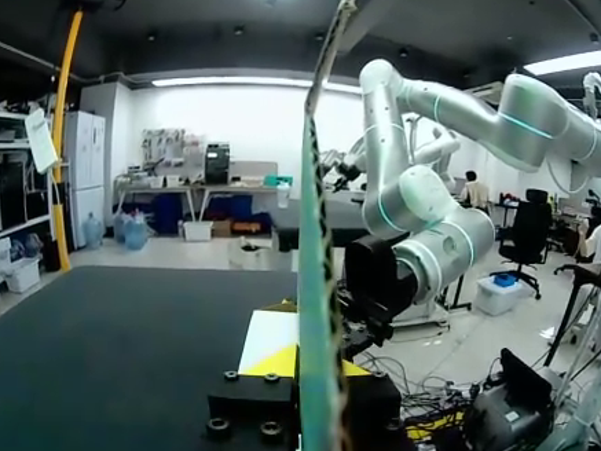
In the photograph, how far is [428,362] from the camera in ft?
4.78

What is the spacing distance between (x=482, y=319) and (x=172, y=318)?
7.528 feet

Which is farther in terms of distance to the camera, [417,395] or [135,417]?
[417,395]

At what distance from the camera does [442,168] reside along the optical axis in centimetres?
155.0

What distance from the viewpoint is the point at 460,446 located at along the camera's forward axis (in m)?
0.71

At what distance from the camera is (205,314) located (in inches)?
19.27

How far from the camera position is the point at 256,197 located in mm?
4511

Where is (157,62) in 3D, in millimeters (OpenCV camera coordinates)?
(-2406, -2778, 3911)

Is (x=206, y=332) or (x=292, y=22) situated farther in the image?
(x=292, y=22)

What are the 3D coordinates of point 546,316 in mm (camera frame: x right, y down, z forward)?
(2241, 797, 1833)

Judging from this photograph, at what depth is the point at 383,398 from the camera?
69 mm

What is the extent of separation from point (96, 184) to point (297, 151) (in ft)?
10.98

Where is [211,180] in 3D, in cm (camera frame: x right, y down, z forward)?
(-139.4, -70.8, 436.2)

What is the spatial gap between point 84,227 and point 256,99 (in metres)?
3.43

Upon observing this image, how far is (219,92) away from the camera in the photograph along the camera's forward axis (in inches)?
178.90

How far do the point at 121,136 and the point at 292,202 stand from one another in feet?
12.70

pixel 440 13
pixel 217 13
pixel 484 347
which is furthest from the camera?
pixel 217 13

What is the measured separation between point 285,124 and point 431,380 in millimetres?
4371

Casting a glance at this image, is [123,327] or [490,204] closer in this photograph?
[123,327]

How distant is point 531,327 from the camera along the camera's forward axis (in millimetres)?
1699

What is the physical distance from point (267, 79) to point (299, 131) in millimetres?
1064

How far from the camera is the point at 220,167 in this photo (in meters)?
4.36

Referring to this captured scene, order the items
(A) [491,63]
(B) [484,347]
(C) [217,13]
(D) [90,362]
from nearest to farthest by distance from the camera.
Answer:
(D) [90,362] < (B) [484,347] < (C) [217,13] < (A) [491,63]
